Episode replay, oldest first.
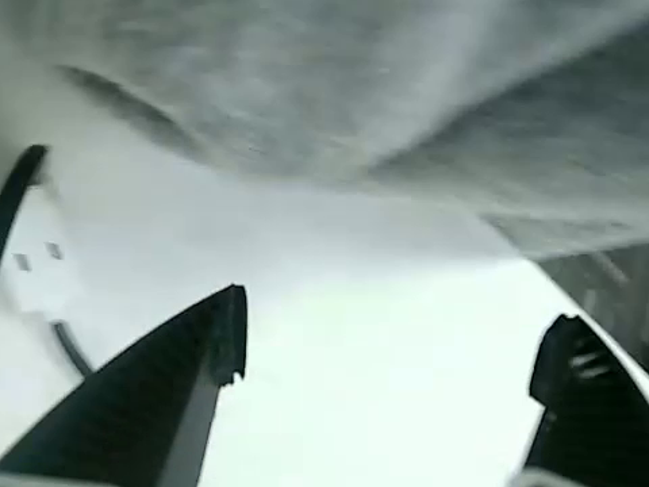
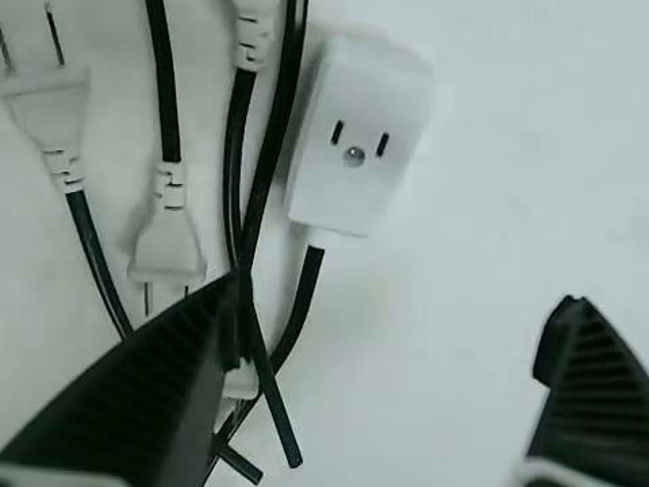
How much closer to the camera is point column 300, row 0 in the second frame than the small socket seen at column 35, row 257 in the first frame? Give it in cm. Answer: 9.6cm
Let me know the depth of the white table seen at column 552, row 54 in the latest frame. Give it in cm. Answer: 16.8cm
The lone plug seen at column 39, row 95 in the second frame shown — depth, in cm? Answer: 17.1cm
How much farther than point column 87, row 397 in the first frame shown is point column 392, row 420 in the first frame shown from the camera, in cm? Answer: 23.5cm
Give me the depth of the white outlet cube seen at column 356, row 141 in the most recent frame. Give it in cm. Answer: 16.3cm
